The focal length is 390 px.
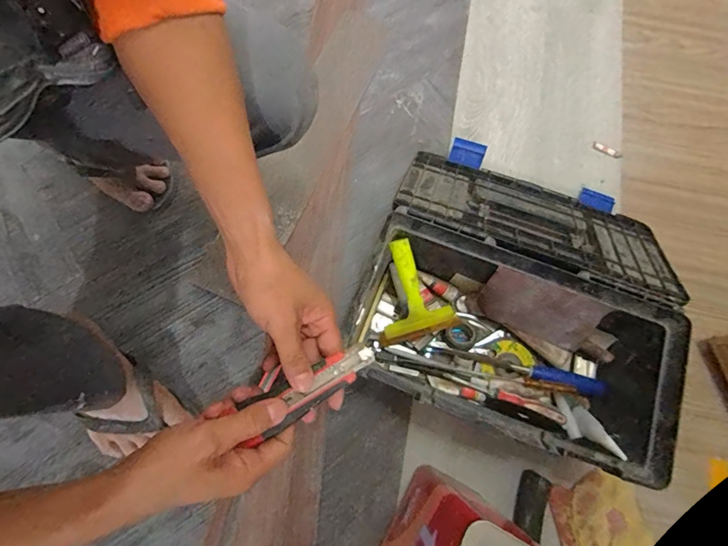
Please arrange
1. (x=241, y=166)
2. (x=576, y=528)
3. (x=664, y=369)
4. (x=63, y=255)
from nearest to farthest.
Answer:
(x=241, y=166)
(x=664, y=369)
(x=576, y=528)
(x=63, y=255)

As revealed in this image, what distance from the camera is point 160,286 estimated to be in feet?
2.042

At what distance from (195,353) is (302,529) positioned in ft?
0.951

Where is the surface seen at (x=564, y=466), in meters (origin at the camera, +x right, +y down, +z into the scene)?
(0.285, 0.275, 0.561)

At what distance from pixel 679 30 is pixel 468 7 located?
1.417ft

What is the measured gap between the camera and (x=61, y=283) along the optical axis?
61.7 centimetres

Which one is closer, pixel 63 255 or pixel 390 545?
pixel 390 545

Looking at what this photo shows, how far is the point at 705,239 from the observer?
660 mm

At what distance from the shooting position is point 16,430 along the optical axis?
556mm

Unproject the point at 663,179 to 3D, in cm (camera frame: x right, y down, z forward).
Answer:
(53.2, -16.5, 70.0)

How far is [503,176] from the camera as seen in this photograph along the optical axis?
669 millimetres

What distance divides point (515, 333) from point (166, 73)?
529 mm

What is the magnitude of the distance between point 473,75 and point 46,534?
83.8cm

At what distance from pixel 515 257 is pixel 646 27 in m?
0.695

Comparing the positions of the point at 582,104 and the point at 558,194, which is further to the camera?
the point at 582,104

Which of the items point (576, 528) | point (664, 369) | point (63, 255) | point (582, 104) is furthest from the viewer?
point (582, 104)

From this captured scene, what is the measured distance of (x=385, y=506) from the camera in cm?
54.2

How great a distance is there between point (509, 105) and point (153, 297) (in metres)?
0.695

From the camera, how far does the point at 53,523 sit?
268mm

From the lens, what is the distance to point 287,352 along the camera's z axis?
0.337 m

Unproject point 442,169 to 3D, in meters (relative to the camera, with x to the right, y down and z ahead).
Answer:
(0.128, -0.169, 0.642)

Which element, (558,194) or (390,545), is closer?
(390,545)

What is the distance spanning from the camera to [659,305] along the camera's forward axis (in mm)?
478
